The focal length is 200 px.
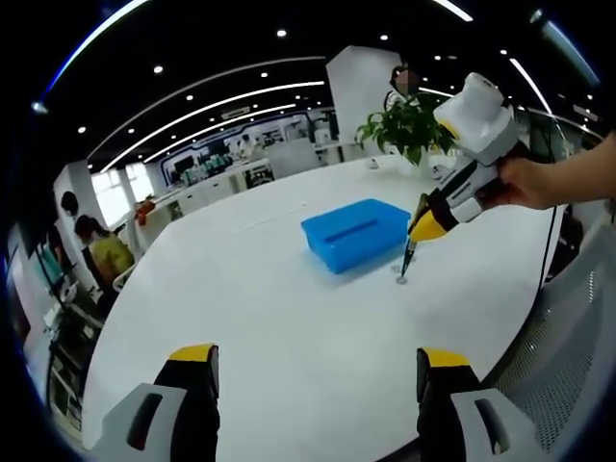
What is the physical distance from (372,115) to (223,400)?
949 mm

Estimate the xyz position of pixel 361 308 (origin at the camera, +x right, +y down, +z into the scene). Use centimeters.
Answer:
(5.4, 7.6, 24.8)

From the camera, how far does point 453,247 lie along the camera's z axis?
303 millimetres

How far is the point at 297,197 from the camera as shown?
68.8cm

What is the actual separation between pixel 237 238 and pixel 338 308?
367mm

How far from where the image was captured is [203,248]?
0.506 m

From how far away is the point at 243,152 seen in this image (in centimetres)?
426.0

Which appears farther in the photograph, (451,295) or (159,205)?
(159,205)

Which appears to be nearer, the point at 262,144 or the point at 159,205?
the point at 159,205

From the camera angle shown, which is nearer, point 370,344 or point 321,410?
point 321,410

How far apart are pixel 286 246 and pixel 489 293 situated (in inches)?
14.88

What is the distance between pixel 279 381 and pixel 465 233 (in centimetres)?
40.5

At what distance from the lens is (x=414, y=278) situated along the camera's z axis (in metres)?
0.269

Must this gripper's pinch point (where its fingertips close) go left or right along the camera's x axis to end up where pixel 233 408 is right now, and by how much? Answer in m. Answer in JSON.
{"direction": "left", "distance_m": 0.095}

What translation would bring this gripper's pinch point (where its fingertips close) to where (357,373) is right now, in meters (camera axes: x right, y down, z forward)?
(0.036, 0.068, 0.060)

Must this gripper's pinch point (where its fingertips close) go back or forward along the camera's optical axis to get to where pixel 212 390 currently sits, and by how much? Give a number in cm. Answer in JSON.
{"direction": "back", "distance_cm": 5.1}

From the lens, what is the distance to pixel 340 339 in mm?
216

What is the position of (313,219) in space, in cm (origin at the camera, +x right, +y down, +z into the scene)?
(-1.0, -5.3, 37.3)

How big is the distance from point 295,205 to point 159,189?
216.62 inches

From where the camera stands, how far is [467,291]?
222 millimetres

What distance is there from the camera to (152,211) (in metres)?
2.129

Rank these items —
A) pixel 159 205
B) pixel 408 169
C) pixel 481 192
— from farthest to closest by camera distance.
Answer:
pixel 159 205
pixel 408 169
pixel 481 192

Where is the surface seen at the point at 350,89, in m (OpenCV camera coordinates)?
(0.515, -2.574, 2.497)

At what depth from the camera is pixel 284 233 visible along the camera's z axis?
474 millimetres

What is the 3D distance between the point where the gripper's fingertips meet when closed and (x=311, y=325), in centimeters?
13.1

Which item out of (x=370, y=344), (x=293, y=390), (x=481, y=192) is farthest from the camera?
(x=370, y=344)

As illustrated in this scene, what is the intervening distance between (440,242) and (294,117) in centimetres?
514.6
